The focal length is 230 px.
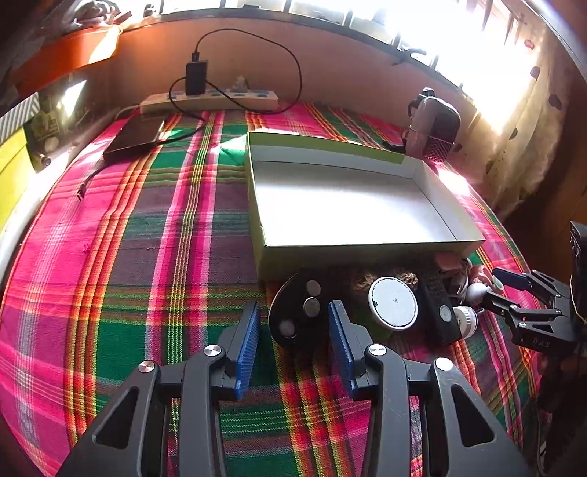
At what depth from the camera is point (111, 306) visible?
10.7cm

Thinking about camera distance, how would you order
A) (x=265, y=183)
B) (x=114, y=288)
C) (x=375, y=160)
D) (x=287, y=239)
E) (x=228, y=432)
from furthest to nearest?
(x=375, y=160) → (x=265, y=183) → (x=287, y=239) → (x=114, y=288) → (x=228, y=432)

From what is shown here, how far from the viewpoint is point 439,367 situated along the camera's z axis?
0.060 metres

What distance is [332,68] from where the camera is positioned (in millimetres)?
395

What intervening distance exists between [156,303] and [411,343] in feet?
0.564

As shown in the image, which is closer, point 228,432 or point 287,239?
point 228,432

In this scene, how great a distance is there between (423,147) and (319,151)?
0.226m

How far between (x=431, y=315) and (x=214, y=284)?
0.477ft

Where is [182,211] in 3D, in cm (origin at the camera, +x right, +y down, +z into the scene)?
(-9.0, -3.1, 16.7)

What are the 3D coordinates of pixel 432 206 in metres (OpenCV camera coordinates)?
(0.185, -0.057, 0.258)

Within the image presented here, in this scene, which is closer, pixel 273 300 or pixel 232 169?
pixel 273 300

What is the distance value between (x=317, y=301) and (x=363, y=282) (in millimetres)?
32

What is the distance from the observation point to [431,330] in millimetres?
126

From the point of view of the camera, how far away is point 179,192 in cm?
18.1

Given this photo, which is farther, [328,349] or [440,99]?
[440,99]

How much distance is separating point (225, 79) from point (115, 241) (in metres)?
0.439

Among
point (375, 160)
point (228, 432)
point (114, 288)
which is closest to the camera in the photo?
point (228, 432)

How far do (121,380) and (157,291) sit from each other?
2.45 inches

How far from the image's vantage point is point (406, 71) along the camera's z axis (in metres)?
0.392

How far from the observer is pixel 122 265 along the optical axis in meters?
0.126

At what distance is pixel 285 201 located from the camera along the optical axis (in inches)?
7.64

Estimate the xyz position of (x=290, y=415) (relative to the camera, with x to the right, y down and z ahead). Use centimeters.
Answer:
(-0.2, 8.8, 9.6)

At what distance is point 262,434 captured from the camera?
0.284 ft
